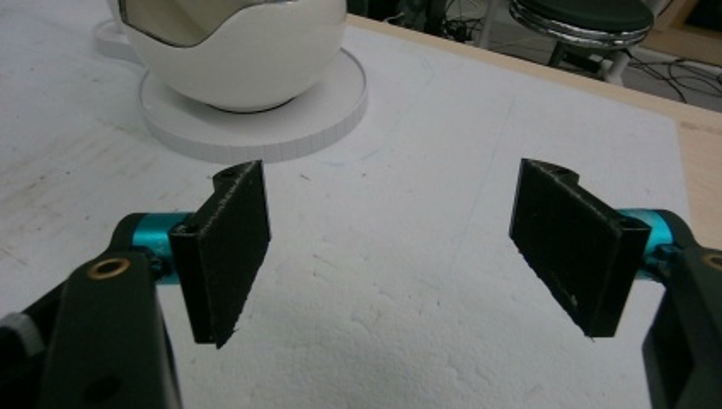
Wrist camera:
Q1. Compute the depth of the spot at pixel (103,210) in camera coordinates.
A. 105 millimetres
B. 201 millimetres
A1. B.

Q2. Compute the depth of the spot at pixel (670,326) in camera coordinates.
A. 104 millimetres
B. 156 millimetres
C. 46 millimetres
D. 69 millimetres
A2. D.

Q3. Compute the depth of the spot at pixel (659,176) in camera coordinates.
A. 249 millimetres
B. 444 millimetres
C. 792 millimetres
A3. A.

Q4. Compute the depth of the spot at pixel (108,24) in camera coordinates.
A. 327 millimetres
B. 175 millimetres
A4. A.

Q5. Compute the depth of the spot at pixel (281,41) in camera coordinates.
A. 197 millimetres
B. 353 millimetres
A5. A.

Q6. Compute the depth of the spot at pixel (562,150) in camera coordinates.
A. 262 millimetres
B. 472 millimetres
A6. A.

